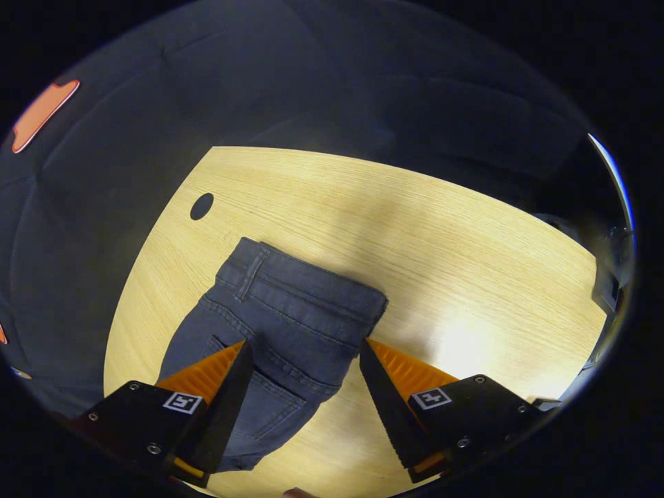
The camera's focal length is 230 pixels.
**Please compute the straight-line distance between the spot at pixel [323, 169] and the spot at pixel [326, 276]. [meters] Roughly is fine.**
0.15 m

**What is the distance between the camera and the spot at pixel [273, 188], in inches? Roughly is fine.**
10 in

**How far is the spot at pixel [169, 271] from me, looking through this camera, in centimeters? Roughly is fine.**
26 cm

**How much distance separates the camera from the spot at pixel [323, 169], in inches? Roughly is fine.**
10 in

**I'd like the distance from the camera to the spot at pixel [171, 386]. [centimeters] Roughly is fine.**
6 cm

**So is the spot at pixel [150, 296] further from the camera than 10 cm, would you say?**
yep

